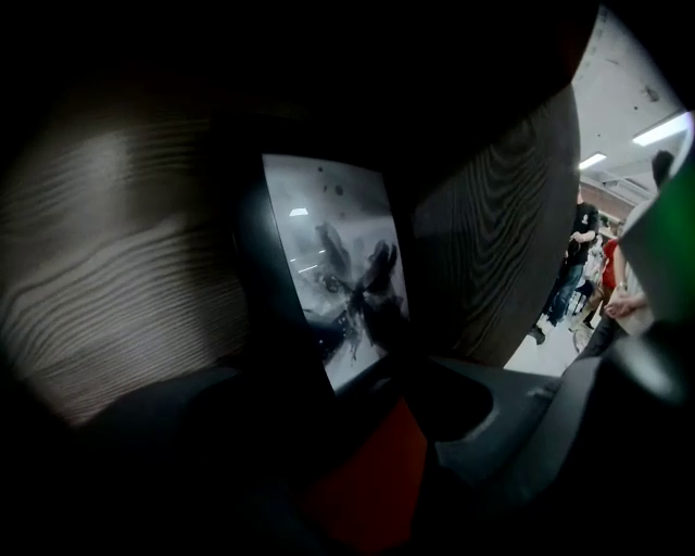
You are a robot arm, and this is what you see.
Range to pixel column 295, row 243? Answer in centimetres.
roughly 5.9 cm
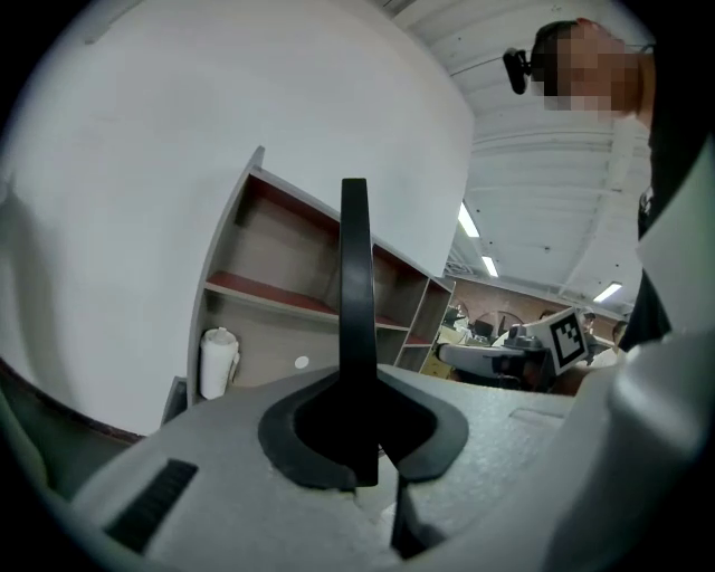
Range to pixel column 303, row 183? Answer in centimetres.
roughly 39.9 cm
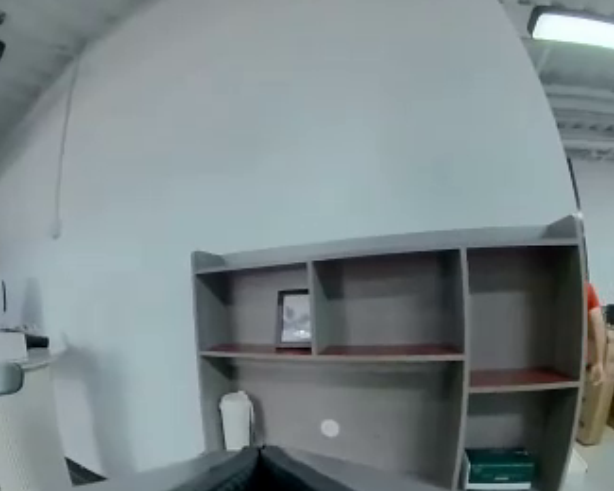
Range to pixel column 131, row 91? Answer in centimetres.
roughly 110.0 cm
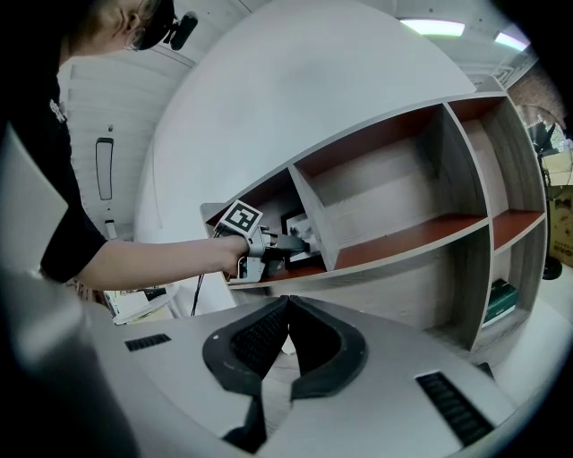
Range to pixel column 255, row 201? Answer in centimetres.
roughly 37.8 cm
